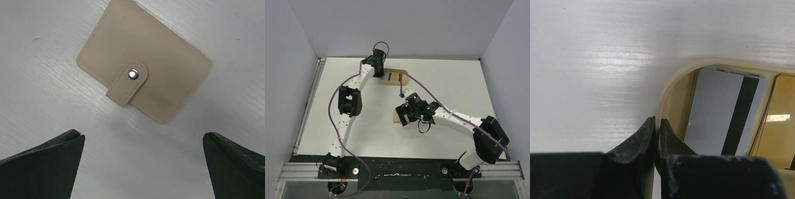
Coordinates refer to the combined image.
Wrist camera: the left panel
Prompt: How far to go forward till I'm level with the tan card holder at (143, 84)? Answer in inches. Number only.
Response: 2.8

